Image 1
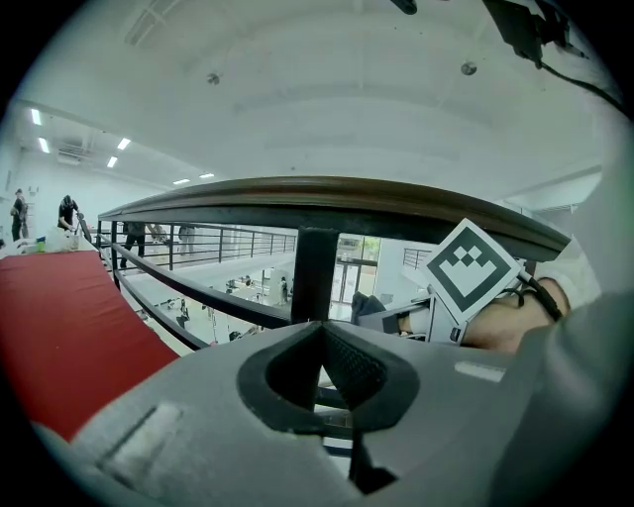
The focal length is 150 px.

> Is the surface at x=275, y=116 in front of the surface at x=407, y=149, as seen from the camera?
yep
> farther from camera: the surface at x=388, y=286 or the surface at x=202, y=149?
surface at x=388, y=286
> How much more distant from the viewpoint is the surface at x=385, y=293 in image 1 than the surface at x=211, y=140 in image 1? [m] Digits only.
4.79
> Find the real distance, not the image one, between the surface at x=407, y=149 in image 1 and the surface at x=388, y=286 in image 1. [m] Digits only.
6.07
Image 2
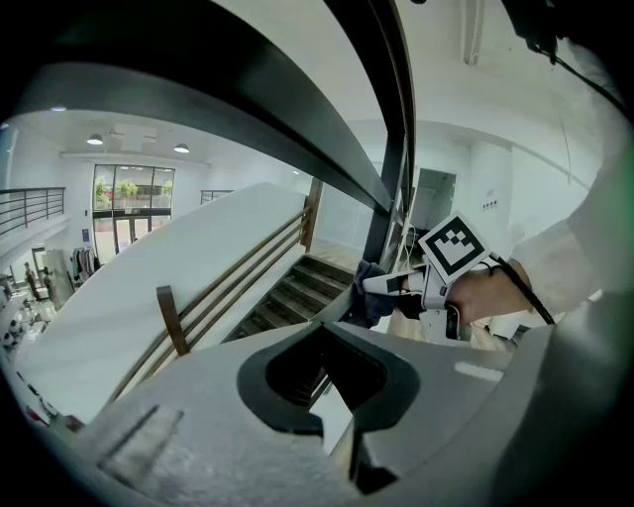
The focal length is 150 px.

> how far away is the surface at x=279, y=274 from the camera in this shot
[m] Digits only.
2.07
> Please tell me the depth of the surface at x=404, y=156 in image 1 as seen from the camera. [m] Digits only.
3.28
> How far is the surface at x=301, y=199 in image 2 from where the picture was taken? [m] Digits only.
2.11
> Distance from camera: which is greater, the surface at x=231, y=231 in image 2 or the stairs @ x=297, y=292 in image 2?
stairs @ x=297, y=292 in image 2
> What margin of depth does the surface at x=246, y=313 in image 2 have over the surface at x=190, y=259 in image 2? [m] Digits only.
0.59
